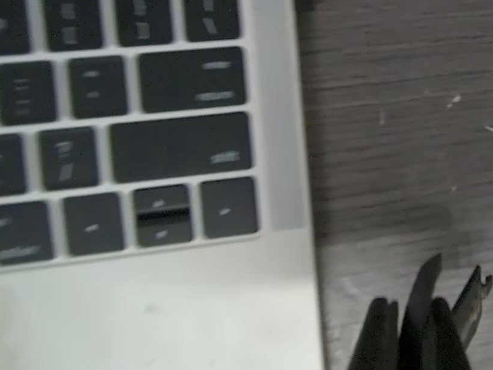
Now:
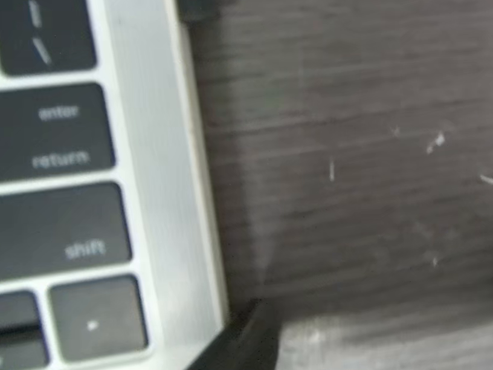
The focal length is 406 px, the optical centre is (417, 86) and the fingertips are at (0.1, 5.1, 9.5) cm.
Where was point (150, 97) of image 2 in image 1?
[272, 57]
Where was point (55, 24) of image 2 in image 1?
[218, 9]
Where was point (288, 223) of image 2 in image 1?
[351, 154]
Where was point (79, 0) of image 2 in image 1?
out of view
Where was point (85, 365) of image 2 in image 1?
[216, 240]
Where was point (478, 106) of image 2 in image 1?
[483, 76]
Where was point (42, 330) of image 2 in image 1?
[190, 214]
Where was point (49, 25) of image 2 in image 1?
[215, 10]
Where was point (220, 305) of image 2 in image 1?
[307, 204]
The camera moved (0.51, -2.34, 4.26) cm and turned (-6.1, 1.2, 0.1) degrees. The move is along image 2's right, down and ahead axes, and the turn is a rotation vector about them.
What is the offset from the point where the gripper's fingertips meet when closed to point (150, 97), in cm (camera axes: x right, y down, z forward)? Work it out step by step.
In image 1: (272, 57)
Lens distortion: small
With the camera's turn undone = (272, 57) rotated by (6.1, -1.2, -0.1) degrees = (260, 13)
Disparity in x = 260 - 150 = 110 px
Pixels from centre = 260 - 417 = -157 px
Depth = (focal length * move right - pixels from centre * move ahead) / disparity = (406 * 0.51 - (-157) * 4.26) / 110 = (207.06 - (-668.82)) / 110 = 875.88 / 110 = 8.0 cm
Right of the camera = (x - centre x) * depth / focal length = (150 - 417) * 8.0 / 406 = -5.3 cm
Down from the camera = (y - centre y) * depth / focal length = (97 - 86) * 8.0 / 406 = 0.2 cm
Offset = (right, down, depth) - fingertips = (-5.3, 0.2, 8.0) - (0.1, 5.1, 9.5) = (-5.4, -4.9, -1.5) cm
Between the fingers? no
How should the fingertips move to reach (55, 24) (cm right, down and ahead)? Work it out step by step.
In image 1: (218, 9)
Lens distortion: small
With the camera's turn undone = (218, 9) rotated by (6.1, -1.2, -0.1) degrees = (202, -38)
Disparity in x = 202 - 55 = 147 px
Pixels from centre = 202 - 417 = -215 px
Depth = (focal length * move right - pixels from centre * move ahead) / disparity = (406 * 0.51 - (-215) * 4.26) / 147 = (207.06 - (-915.9)) / 147 = 1122.96 / 147 = 7.6 cm
Right of the camera = (x - centre x) * depth / focal length = (55 - 417) * 7.6 / 406 = -6.8 cm
Down from the camera = (y - centre y) * depth / focal length = (24 - 86) * 7.6 / 406 = -1.2 cm
Offset = (right, down, depth) - fingertips = (-6.8, -1.2, 7.6) - (0.1, 5.1, 9.5) = (-6.9, -6.3, -1.9) cm
Between the fingers? no
